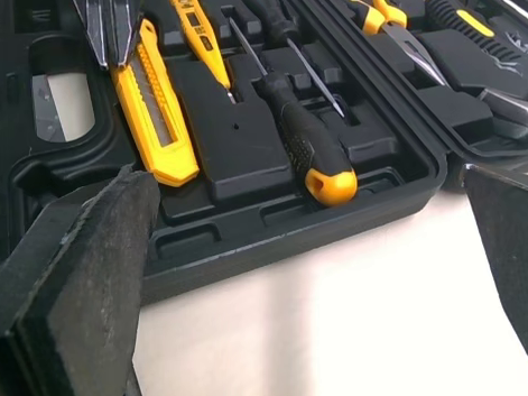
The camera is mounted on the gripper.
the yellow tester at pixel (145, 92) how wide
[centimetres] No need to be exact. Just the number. 3
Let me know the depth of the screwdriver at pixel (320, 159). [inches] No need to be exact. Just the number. 8
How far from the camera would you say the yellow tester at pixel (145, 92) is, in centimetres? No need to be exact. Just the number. 22
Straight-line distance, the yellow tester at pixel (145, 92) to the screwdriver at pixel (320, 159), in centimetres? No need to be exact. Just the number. 10
